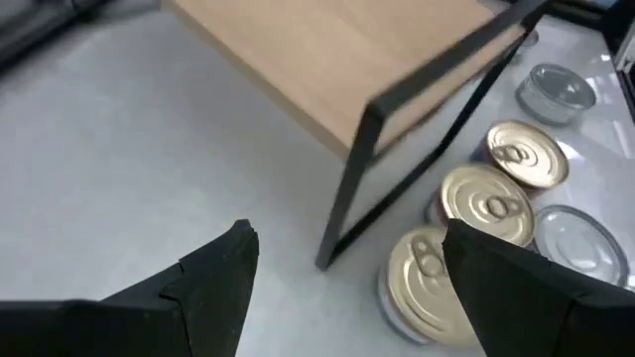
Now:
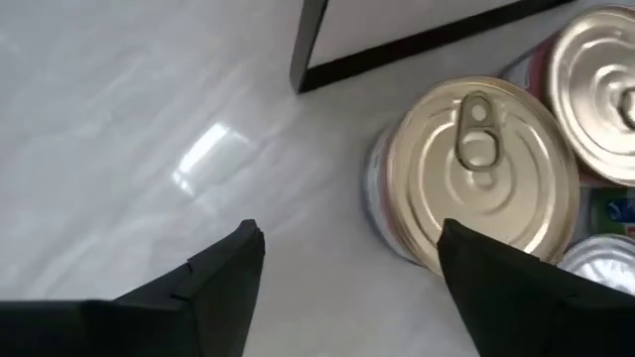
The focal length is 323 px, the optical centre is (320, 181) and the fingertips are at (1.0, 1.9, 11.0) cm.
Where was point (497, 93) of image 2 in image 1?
[428, 232]
